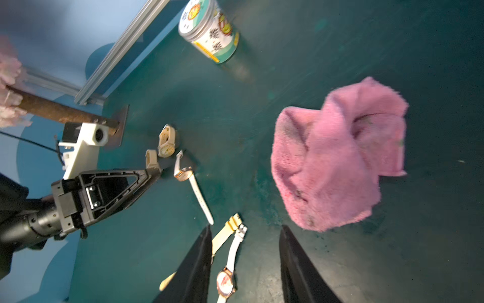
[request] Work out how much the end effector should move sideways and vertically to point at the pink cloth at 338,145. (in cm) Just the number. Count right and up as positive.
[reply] [7.5, 2.7]
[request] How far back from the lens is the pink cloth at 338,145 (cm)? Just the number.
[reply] 13.3
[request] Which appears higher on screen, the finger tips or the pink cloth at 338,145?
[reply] the pink cloth at 338,145
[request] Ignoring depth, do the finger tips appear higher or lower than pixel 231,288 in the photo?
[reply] higher
